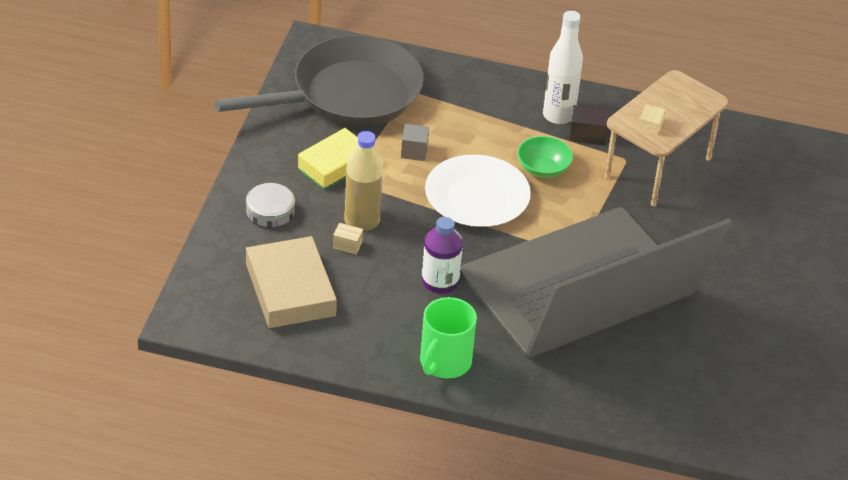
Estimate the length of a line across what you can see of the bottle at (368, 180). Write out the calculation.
Actual span ≈ 6.0 cm
Edge pixels: (346, 180), (381, 181)
Span in the image = √((381 - 346)² + (181 - 180)²) = 35 px
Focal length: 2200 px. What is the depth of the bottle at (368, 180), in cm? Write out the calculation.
Distance from the camera = focal length × actual span / span in the image = 2200 × 6.0 / 35 = 377.1 cm
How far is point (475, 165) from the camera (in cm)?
398.6
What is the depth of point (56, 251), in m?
5.014
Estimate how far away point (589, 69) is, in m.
5.593
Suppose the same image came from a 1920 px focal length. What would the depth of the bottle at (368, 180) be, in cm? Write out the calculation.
Distance from the camera = focal length × actual span / span in the image = 1920 × 6.0 / 35 = 329.1 cm
